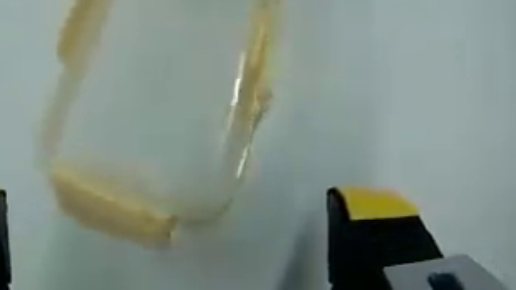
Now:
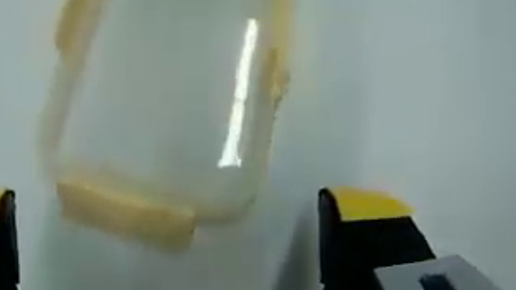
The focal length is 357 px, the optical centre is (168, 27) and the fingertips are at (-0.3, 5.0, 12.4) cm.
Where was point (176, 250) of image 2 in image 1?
[161, 249]
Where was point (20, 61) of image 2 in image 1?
[27, 67]
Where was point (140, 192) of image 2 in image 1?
[127, 195]
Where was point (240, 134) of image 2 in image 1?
[224, 144]
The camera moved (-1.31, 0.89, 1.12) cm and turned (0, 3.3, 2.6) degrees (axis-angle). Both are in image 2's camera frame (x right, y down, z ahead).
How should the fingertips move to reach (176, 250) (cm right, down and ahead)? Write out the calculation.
Match in image 1: (161, 249)
Lens distortion: too large to triangulate
Depth ≈ 13.7 cm
Right of the camera ≈ 0.4 cm
Down from the camera ≈ 10.0 cm
Offset = (right, down, depth) − fingertips = (0.4, 10.0, 13.7) − (-0.3, 5.0, 12.4) = (0.7, 5.0, 1.3) cm
Would the fingertips close on that exact spot? no
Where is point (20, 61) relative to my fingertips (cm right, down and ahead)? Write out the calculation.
Match in image 1: (27, 67)
Lens distortion: small
With the camera's turn undone = (27, 67) rotated by (0, -3.3, -2.6) degrees = (5, 75)
Shift in x = 5 − 20 = -15 px
Pixels from centre = 5 − 168 = -163 px
Depth = (focal length × move right − pixels from centre × move ahead) ÷ shift = (357 × (-1.31) − (-163) × 1.12) ÷ (-15) = (-467.67 − (-182.56)) ÷ (-15) = -285.11 ÷ (-15) = 19.0 cm
Right of the camera ≈ -8.4 cm
Down from the camera ≈ 1.9 cm
Offset = (right, down, depth) − fingertips = (-8.4, 1.9, 19.0) − (-0.3, 5.0, 12.4) = (-8.1, -3.1, 6.6) cm
Would the fingertips close on that exact spot? no
